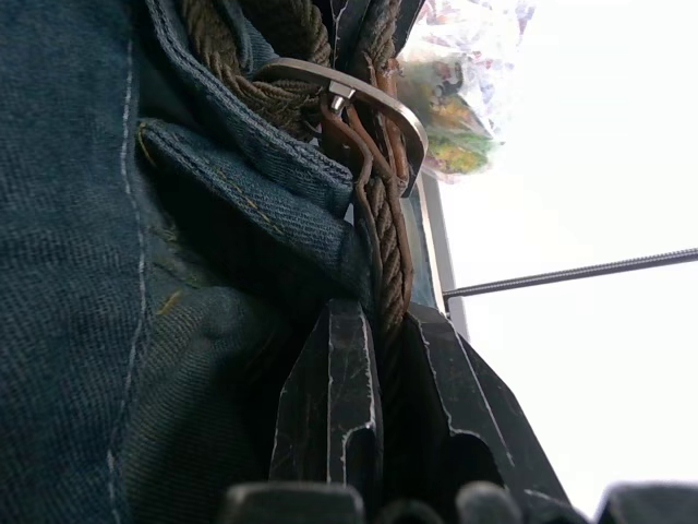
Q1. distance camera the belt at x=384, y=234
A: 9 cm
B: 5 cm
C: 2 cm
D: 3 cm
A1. A

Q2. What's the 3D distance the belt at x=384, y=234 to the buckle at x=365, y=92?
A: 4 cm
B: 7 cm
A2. A

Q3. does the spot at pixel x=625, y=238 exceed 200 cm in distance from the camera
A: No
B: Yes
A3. A

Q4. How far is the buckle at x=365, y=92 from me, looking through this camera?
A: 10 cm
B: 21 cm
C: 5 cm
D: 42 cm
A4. A

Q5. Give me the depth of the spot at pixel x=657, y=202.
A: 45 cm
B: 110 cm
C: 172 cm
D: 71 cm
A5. D

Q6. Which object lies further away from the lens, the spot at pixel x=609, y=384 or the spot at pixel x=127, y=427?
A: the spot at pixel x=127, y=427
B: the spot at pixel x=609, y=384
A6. B

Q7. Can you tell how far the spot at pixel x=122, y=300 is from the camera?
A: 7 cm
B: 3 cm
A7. A

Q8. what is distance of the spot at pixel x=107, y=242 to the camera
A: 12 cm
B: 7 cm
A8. B

